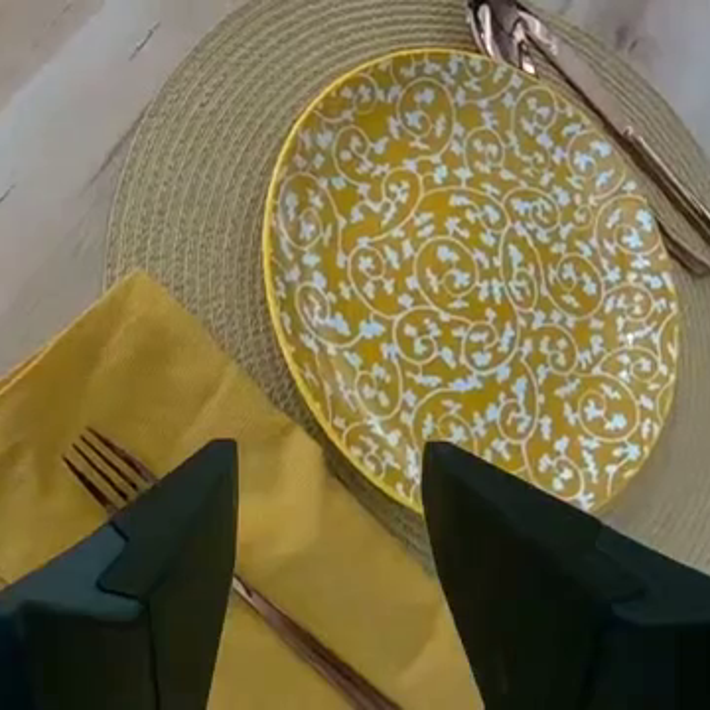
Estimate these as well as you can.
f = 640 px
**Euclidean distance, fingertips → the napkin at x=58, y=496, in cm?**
13.2

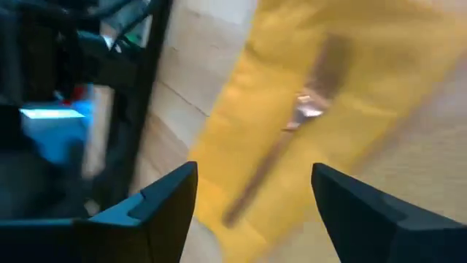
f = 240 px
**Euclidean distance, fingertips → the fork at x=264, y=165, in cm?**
7.6

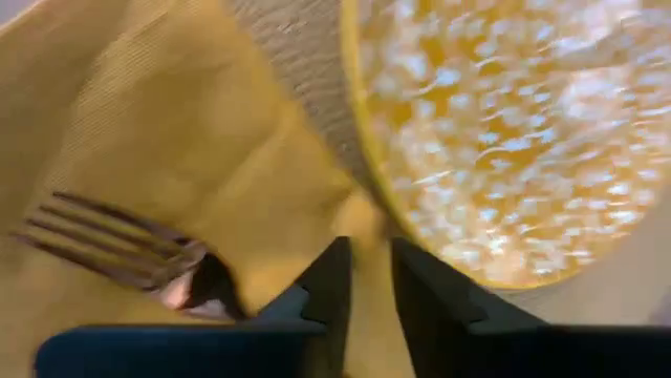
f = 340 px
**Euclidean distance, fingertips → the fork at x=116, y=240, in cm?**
8.1

